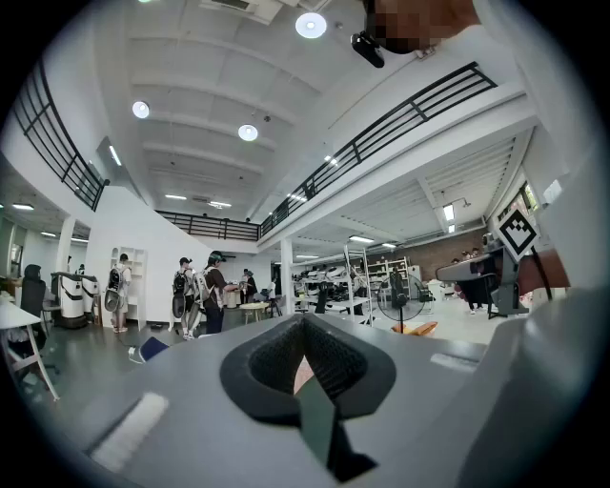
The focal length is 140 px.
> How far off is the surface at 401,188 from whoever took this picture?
approx. 237.3 cm
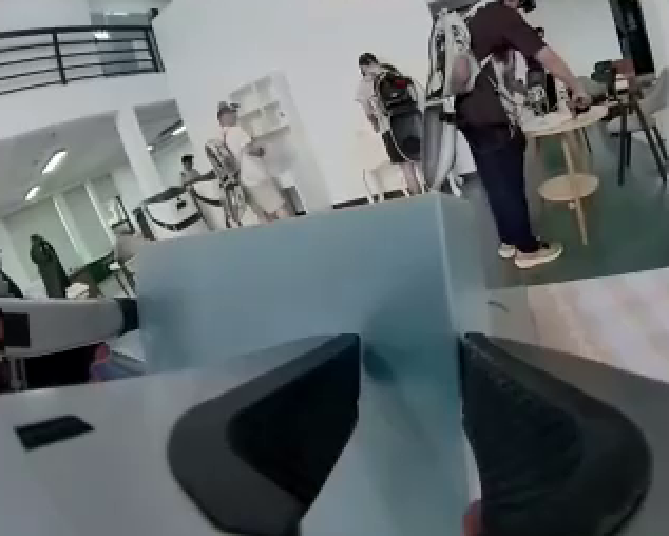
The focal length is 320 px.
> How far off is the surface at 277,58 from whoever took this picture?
approx. 326.5 cm
